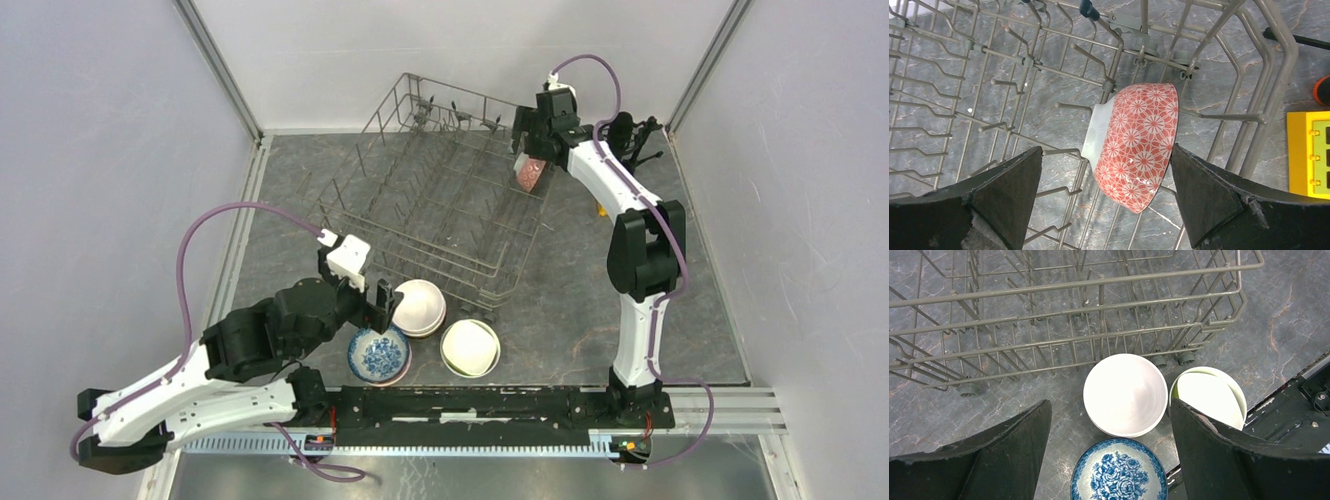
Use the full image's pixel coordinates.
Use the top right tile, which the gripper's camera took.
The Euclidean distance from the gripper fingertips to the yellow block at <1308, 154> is 8.4 inches.
